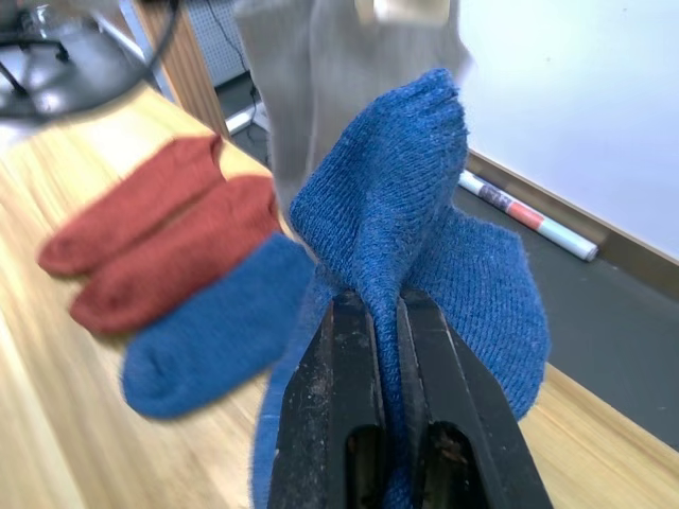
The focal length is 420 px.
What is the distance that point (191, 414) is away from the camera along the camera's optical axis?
255 mm

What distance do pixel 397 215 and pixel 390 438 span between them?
0.160ft

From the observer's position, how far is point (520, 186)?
1.188 m

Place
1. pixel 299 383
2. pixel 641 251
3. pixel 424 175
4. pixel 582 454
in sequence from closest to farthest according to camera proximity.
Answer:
pixel 299 383 < pixel 424 175 < pixel 582 454 < pixel 641 251

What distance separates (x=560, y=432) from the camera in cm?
22.7

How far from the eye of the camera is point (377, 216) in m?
0.098

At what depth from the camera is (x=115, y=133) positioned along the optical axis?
0.450 m

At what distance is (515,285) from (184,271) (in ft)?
0.840

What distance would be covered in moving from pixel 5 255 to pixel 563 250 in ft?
3.994

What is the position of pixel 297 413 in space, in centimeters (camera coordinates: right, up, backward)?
(-0.6, -2.4, -6.2)

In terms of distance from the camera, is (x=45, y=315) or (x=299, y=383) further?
(x=45, y=315)

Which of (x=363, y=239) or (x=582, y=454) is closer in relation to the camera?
(x=363, y=239)

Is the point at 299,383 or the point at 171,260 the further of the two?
the point at 171,260

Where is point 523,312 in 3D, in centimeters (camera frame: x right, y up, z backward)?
(4.8, -1.6, -10.8)

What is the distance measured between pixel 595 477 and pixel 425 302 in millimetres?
201

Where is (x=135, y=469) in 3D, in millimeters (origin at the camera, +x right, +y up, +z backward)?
(-119, -127, -237)

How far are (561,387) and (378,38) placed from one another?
21.7 centimetres

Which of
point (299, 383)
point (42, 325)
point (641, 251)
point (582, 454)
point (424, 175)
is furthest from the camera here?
point (641, 251)

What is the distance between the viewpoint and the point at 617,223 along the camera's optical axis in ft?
3.359

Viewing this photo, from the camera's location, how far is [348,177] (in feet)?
0.340

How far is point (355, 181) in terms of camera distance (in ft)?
0.339

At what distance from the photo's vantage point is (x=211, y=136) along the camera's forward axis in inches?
16.40
